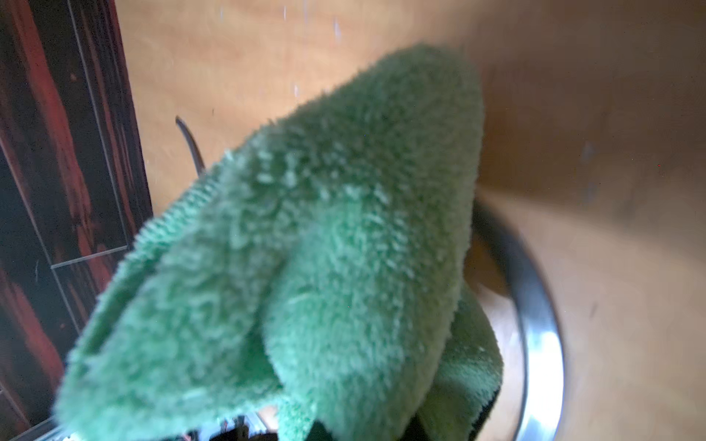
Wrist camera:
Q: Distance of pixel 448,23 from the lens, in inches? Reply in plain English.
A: From where the picture was taken, pixel 448,23 is about 4.5 in away.
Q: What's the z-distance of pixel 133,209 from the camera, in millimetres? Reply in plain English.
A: Pixel 133,209 is at a depth of 556 mm.
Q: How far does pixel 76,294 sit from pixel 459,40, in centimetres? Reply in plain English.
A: The estimated distance from pixel 76,294 to pixel 459,40 is 80.7 cm.
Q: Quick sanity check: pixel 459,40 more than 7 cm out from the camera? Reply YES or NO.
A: YES
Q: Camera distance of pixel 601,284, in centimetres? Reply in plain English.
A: In camera coordinates, pixel 601,284 has a depth of 10.3 cm.
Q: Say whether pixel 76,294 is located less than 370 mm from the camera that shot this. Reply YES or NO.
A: NO
